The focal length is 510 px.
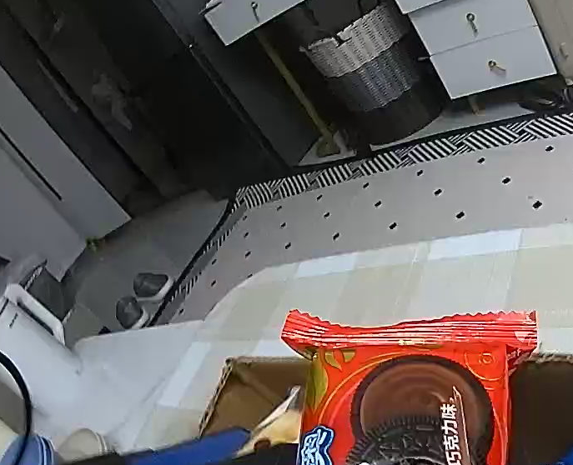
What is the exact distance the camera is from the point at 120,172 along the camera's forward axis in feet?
9.868

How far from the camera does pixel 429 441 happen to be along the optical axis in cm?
9.6

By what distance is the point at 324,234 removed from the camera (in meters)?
1.679

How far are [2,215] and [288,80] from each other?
251.1 centimetres

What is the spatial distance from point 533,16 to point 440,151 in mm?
543

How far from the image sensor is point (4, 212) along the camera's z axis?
133.08 inches

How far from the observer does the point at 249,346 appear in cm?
52.4

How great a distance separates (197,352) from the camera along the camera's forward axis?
58.1cm

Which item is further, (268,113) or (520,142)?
(268,113)

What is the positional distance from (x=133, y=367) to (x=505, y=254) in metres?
0.747

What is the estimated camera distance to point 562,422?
15.6 centimetres

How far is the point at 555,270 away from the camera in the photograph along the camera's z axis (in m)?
0.326

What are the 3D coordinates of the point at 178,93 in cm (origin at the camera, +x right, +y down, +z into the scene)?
(-49.8, -62.8, 221.8)

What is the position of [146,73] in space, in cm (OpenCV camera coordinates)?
(-66.4, -74.0, 223.1)

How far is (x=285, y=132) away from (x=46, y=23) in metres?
1.438

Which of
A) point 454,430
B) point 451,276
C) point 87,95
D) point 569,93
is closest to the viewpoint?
point 454,430

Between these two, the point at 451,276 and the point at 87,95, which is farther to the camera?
the point at 87,95

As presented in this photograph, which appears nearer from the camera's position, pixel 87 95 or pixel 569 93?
pixel 569 93

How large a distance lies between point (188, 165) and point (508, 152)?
167.4 cm

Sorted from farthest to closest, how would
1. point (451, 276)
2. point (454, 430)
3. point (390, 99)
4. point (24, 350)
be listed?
point (390, 99), point (24, 350), point (451, 276), point (454, 430)

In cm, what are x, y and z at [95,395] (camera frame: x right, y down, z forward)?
(-39.6, 30.1, 94.3)

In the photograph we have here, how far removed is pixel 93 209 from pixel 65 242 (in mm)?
473

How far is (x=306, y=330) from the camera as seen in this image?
0.123 m
